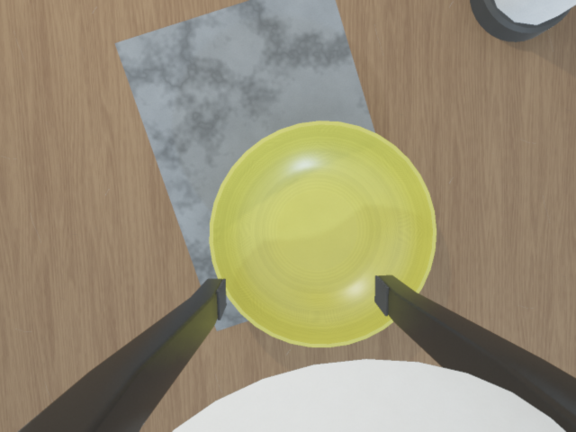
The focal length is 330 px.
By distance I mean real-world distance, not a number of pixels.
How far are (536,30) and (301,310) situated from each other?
327mm

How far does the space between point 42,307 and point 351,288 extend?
0.293 meters

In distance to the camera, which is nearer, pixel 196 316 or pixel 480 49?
pixel 196 316

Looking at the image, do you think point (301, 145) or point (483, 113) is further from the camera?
point (483, 113)

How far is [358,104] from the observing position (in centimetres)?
31.2

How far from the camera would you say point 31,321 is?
1.036 ft

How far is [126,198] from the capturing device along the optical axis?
31.1cm

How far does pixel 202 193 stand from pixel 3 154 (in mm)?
184

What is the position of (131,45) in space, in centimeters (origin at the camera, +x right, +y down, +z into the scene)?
(-14.2, -15.5, 30.2)

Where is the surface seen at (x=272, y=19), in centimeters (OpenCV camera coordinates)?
(-1.4, -18.0, 30.4)

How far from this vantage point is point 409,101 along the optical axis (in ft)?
1.031

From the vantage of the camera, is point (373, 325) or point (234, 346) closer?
point (373, 325)

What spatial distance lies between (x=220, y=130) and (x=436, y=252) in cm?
23.9

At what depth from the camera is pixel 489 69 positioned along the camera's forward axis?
315mm

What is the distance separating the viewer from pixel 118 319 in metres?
0.318

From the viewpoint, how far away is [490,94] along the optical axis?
0.316m

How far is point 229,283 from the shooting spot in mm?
276
